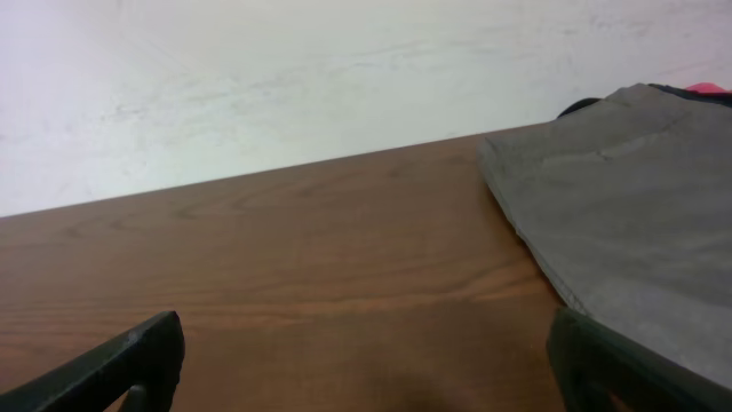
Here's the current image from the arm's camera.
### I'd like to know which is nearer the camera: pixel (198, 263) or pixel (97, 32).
Pixel (198, 263)

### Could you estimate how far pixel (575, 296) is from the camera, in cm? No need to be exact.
29 centimeters

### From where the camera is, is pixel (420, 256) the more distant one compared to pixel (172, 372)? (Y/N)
Y

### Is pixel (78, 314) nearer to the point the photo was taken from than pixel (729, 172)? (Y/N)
N

